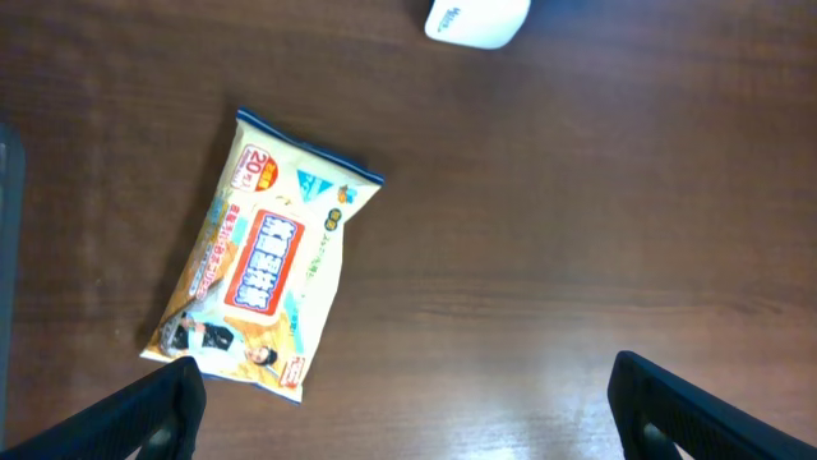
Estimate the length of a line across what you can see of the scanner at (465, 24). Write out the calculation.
Actual size ≈ 9.4 cm
Opposite edges: (425, 24), (522, 24)
Size in the image = 522 − 425 = 97 px
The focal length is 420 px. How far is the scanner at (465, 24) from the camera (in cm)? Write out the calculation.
Depth = focal length × actual size / size in the image = 420 × 9.4 / 97 = 40.7 cm
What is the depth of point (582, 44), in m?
0.466
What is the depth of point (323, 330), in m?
0.390
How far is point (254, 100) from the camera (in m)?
0.379
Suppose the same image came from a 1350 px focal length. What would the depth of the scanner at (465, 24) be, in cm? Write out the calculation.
Depth = focal length × actual size / size in the image = 1350 × 9.4 / 97 = 130.8 cm
